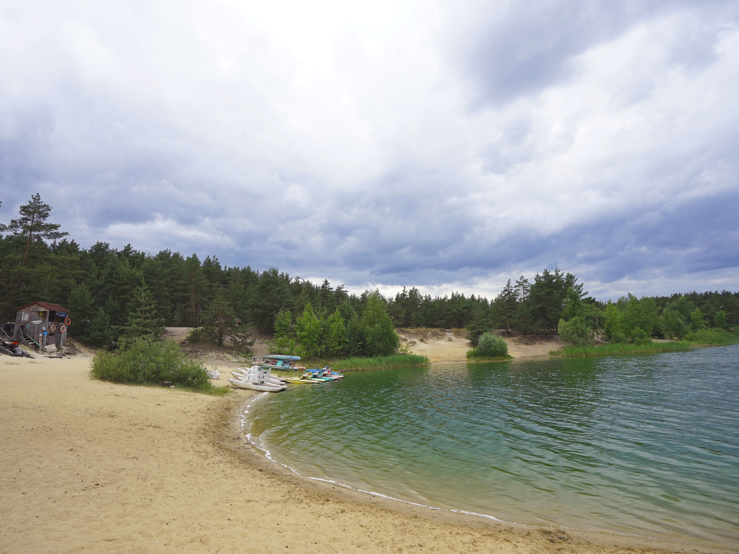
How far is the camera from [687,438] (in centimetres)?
1635

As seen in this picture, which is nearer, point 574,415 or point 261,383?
point 574,415

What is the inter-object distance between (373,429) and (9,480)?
47.3ft

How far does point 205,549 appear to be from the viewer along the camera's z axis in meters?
6.31

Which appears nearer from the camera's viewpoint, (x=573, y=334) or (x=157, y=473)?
(x=157, y=473)

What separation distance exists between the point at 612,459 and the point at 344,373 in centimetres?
4121

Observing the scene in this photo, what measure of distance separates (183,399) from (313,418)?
8899 millimetres

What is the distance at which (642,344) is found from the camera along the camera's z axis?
7135cm

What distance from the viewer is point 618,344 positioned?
6854 cm

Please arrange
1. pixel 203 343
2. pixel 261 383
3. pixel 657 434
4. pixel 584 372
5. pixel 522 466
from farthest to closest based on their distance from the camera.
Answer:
pixel 203 343, pixel 584 372, pixel 261 383, pixel 657 434, pixel 522 466

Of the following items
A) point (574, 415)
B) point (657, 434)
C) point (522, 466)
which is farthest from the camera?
point (574, 415)

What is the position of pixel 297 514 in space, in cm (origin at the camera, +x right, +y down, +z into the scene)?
(-176, 578, 839)

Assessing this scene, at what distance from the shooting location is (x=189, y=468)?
432 inches

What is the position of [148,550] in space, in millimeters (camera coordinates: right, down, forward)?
(-3927, 4865, 6098)

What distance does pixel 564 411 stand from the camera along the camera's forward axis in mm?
22744

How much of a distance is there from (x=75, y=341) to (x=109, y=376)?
31.5 meters

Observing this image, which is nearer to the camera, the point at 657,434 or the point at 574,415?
the point at 657,434

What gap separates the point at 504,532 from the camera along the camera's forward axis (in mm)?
8286

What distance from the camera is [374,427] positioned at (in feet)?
64.0

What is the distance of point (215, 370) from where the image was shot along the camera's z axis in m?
35.0

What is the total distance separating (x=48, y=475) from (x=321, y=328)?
50148 millimetres

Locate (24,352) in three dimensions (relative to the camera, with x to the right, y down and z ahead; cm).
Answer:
(-3445, 760, 3402)

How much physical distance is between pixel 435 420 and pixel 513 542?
13631 mm
